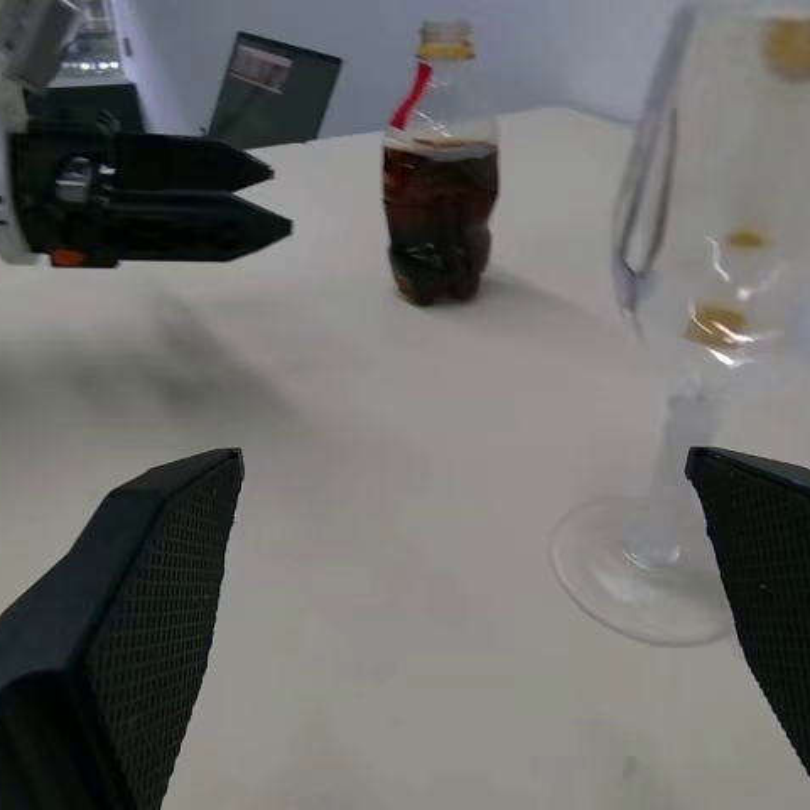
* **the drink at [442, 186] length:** 89 mm
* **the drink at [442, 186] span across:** 58 mm
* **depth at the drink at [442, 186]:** 371 mm
